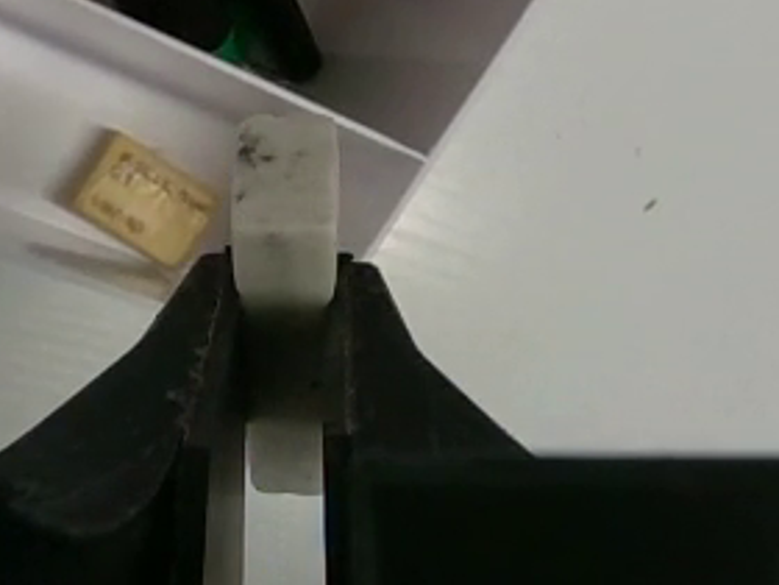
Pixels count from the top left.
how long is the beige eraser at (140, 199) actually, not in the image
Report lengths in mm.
About 32mm
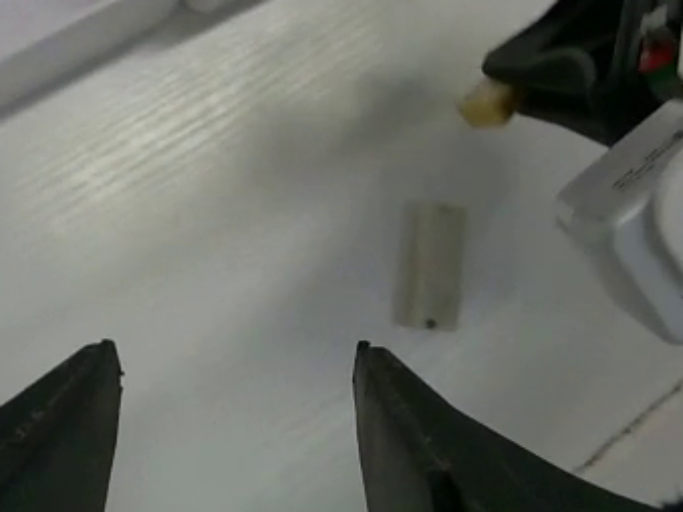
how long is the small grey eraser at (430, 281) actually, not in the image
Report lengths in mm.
About 53mm
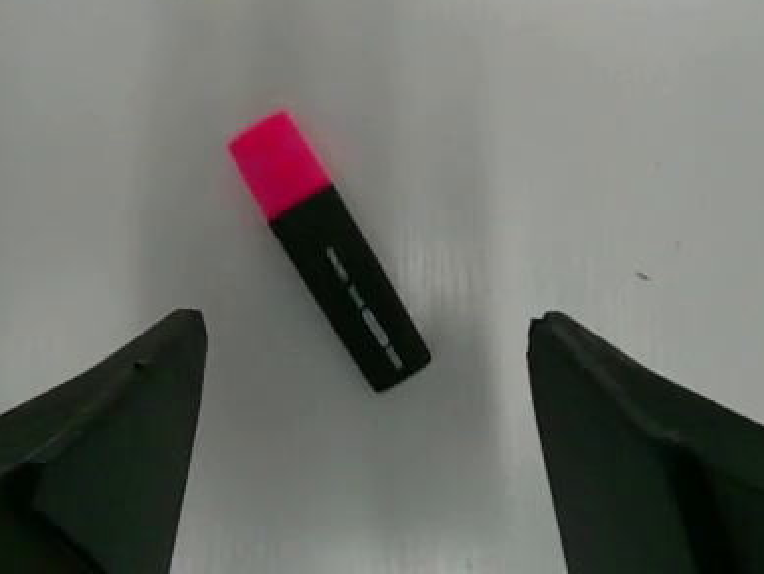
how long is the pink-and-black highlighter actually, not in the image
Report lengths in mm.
About 104mm
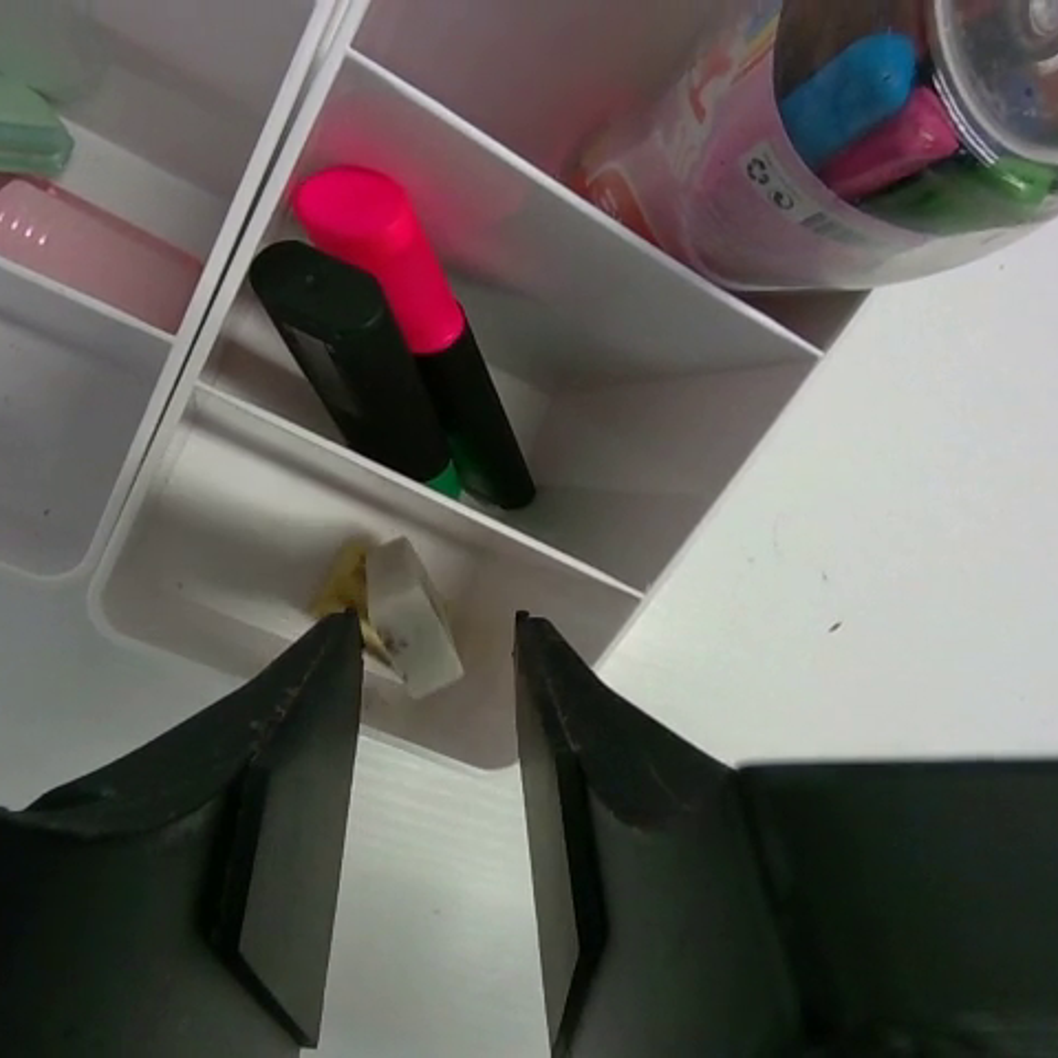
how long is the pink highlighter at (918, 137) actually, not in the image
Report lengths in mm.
About 15mm
